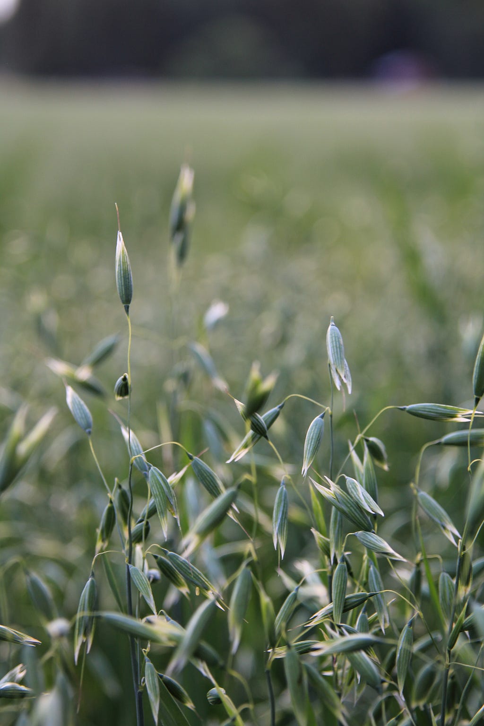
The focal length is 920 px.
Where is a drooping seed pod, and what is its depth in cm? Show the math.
Location: (123, 273)
Opposite edges: (119, 229), (127, 314)
Apparent span = sqrt((127 - 119)**2 + (314 - 229)**2) = 85 px
True span ~ 2.3 cm
Distance = focal length * true span / apparent span = 920 * 2.3 / 85 = 24.9 cm
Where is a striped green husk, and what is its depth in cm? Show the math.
Location: (85, 617)
Opposite edges: (76, 663), (91, 574)
Apparent span = sqrt((91 - 76)**2 + (663 - 574)**2) = 90 px
True span ~ 2.4 cm
Distance = focal length * true span / apparent span = 920 * 2.4 / 90 = 24.5 cm
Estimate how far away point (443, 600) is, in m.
0.254
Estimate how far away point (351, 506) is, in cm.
24.6
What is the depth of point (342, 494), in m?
0.249
